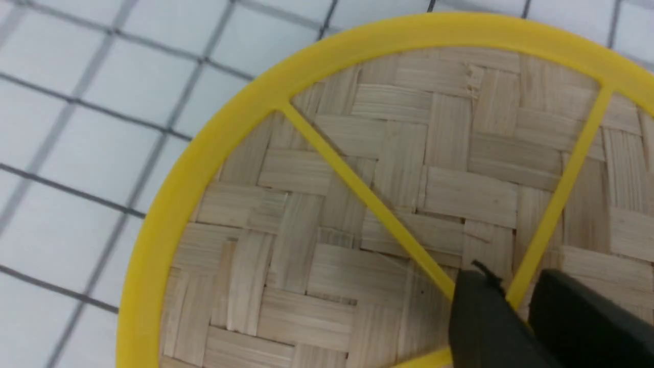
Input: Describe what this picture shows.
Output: A yellow ring with spokes lies over a woven, straw-coloured surface on a white cloth with dark grid lines, with dark gripper fingers at the bottom right.
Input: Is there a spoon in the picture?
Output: No, there isn't.
Input: From the camera, how far is the spot at pixel (67, 216)?
Output: Its depth is about 20.5 cm.
Input: Which object, the point at pixel (358, 205) or the spot at pixel (237, 54), has more distance to the camera?
Output: The spot at pixel (237, 54) is more distant.
Input: depth from camera for the spot at pixel (17, 62)
Output: Approximately 22.4 cm.
Input: Which is at less depth: the spot at pixel (316, 325) or the spot at pixel (76, 62)?
Output: It looks like the spot at pixel (316, 325) is nearer.
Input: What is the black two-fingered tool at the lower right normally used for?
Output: It is used for gripping and picking up objects.
